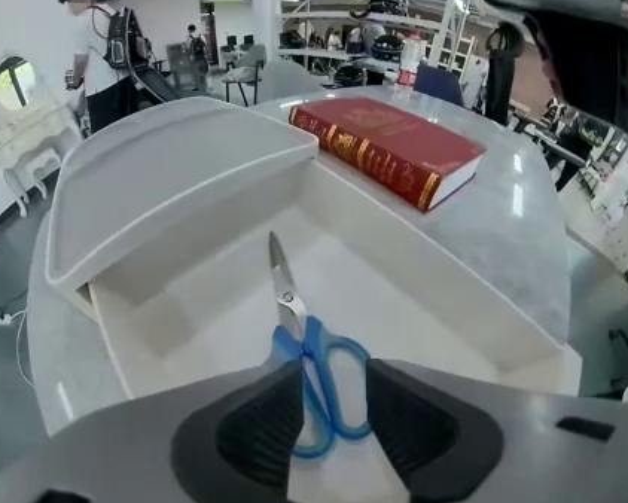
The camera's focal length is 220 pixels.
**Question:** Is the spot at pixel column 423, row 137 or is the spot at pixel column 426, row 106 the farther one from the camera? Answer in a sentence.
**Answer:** Out of the spot at pixel column 423, row 137 and the spot at pixel column 426, row 106, the one further from the camera is the spot at pixel column 426, row 106.

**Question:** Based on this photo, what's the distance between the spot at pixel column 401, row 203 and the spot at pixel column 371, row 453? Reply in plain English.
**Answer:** Straight-line distance, the spot at pixel column 401, row 203 to the spot at pixel column 371, row 453: 24 centimeters.

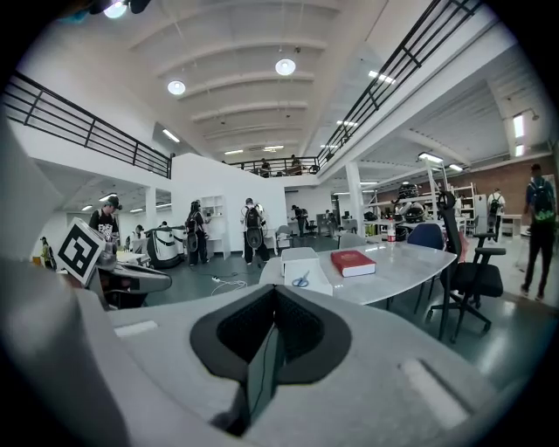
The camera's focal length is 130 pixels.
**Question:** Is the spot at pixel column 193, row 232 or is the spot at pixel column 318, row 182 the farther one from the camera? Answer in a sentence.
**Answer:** Out of the spot at pixel column 193, row 232 and the spot at pixel column 318, row 182, the one further from the camera is the spot at pixel column 318, row 182.

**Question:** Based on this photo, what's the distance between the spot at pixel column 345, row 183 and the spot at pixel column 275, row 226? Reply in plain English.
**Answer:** Straight-line distance, the spot at pixel column 345, row 183 to the spot at pixel column 275, row 226: 434 centimeters.

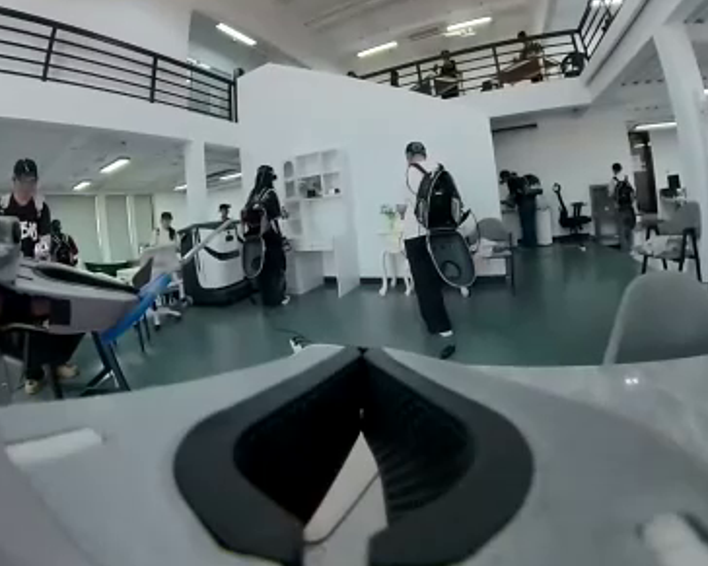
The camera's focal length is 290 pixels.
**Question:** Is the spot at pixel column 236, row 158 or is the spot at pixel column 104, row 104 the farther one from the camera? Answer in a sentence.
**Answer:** Out of the spot at pixel column 236, row 158 and the spot at pixel column 104, row 104, the one further from the camera is the spot at pixel column 236, row 158.

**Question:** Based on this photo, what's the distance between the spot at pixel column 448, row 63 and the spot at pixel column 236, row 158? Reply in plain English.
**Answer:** Straight-line distance, the spot at pixel column 448, row 63 to the spot at pixel column 236, row 158: 451 centimeters.

